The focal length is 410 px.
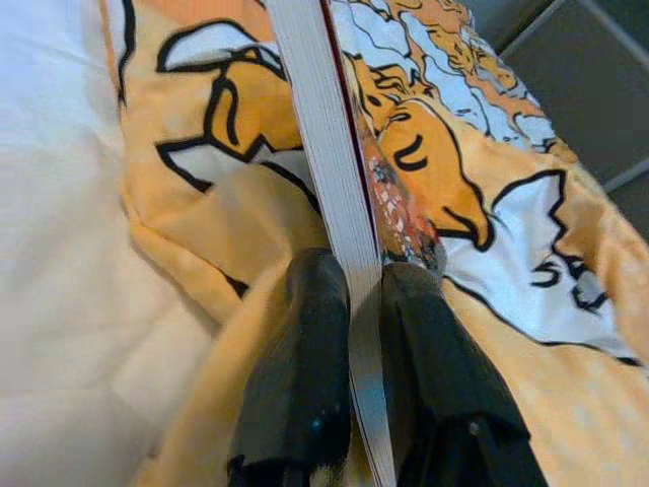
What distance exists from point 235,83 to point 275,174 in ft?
0.31

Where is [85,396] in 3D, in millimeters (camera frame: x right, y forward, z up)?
(-78, 132, -49)

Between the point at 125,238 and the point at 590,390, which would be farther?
the point at 590,390

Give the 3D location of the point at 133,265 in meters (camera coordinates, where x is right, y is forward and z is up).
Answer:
(-0.076, 0.160, -0.009)

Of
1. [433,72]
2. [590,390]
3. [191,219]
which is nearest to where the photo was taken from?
[191,219]

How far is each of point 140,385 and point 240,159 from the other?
0.361 ft

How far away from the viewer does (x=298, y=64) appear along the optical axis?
0.273ft

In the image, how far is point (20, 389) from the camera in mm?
124

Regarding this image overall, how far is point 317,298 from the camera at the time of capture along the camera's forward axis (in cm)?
7.8

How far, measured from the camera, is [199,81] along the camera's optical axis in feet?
0.71

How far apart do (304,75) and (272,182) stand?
7.8 centimetres

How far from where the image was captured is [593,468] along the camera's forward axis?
198 millimetres

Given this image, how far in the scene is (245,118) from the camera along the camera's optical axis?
219 mm

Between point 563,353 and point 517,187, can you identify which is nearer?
point 563,353

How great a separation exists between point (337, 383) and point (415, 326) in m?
0.02

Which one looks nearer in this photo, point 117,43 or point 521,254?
point 117,43

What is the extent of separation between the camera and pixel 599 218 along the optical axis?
35.0 cm

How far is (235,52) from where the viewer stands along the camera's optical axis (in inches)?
9.73

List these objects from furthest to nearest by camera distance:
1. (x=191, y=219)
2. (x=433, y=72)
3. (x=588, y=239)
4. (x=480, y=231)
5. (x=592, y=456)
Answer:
(x=433, y=72) > (x=588, y=239) > (x=480, y=231) > (x=592, y=456) > (x=191, y=219)

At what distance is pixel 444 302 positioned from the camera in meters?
0.08

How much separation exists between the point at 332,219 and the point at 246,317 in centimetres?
3.8

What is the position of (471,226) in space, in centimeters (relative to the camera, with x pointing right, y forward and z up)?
(10.2, 29.5, 1.1)

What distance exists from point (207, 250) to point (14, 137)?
90mm
